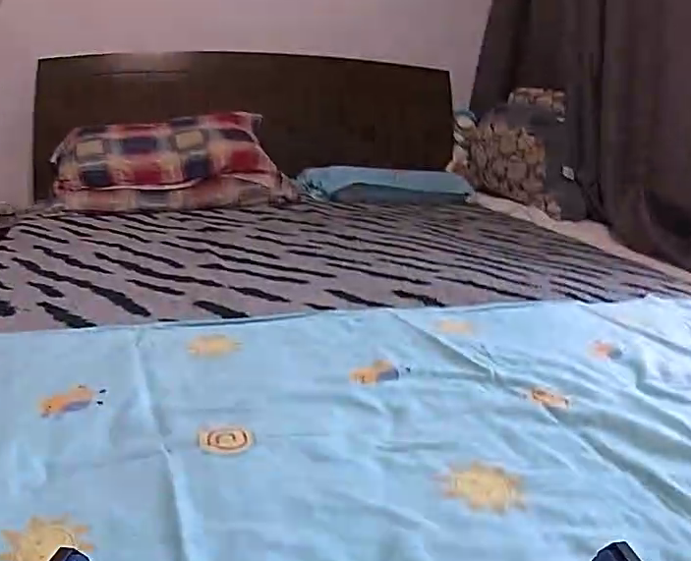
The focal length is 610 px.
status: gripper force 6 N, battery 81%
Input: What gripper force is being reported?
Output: 6 N
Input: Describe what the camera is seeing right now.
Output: A bed with a dark headboard, pillows, a striped cover and a light blue sheet printed with suns, next to a dark curtain.
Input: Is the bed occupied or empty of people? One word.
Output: Empty
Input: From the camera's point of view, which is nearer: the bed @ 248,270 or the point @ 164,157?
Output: The bed
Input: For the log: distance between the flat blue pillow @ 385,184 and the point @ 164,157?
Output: 65.7 cm
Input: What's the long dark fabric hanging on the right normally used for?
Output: It's a curtain, used to block light and give privacy.
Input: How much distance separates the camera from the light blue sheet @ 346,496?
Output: 36.8 cm
